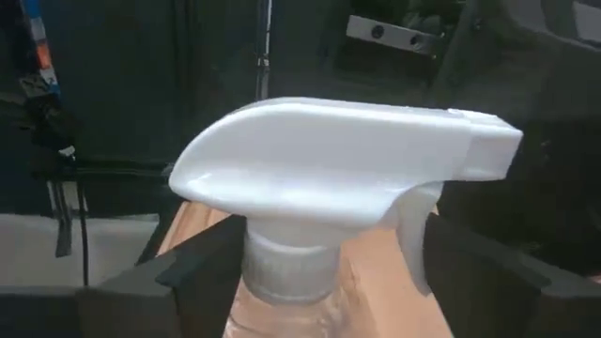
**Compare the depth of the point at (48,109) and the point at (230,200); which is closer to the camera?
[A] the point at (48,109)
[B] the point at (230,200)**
[B] the point at (230,200)

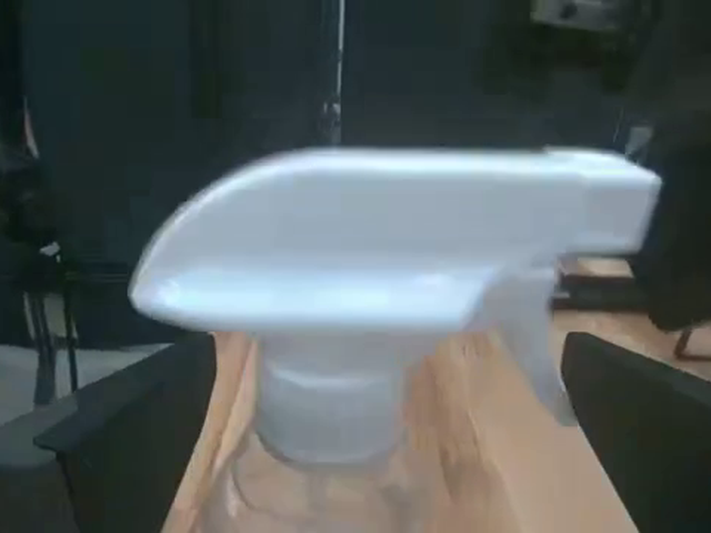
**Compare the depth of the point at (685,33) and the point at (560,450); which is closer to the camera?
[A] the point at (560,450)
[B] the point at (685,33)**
[B] the point at (685,33)

